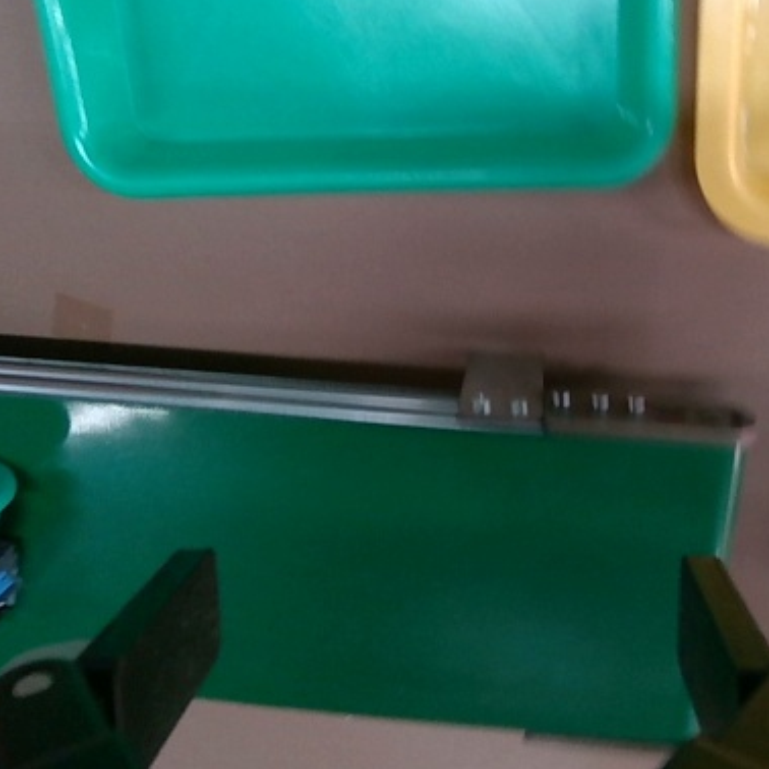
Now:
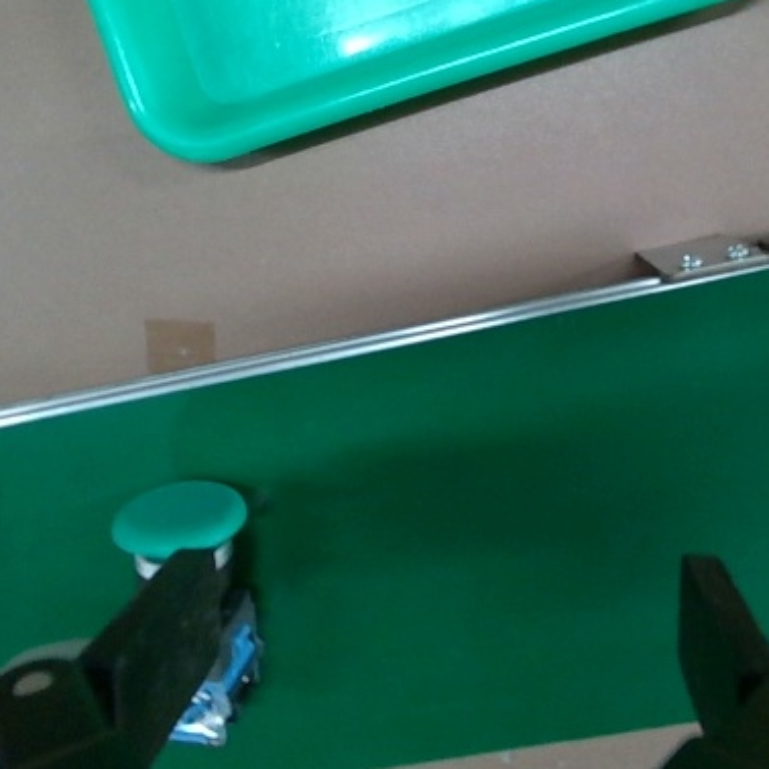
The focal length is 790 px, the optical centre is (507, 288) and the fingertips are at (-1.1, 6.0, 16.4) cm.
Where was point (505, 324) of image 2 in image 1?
[300, 415]
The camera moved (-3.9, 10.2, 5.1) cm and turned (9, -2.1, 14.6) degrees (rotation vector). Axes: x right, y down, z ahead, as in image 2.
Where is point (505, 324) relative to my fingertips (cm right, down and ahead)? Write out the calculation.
Same point in image 1: (300, 415)
Lens distortion: small
Without the rotation = (300, 415) rotated by (-9, 2.1, -14.6) degrees = (378, 591)
Shift in y = 591 - 324 = 267 px
Pixels from centre = 591 - 288 = 303 px
Depth = (focal length * move down - pixels from centre * move ahead) / shift = (790 * 10.2 - 303 * 5.1) / 267 = (8058 - 1545.3) / 267 = 6512.7 / 267 = 24.4 cm
Right of the camera = (x - centre x) * depth / focal length = (505 - 507) * 24.4 / 790 = -0.1 cm
Down from the camera = (y - centre y) * depth / focal length = (324 - 288) * 24.4 / 790 = 1.1 cm
Offset = (right, down, depth) - fingertips = (-0.1, 1.1, 24.4) - (-1.1, 6.0, 16.4) = (1.0, -4.9, 8.0) cm
Is that point where the fingertips would close? no
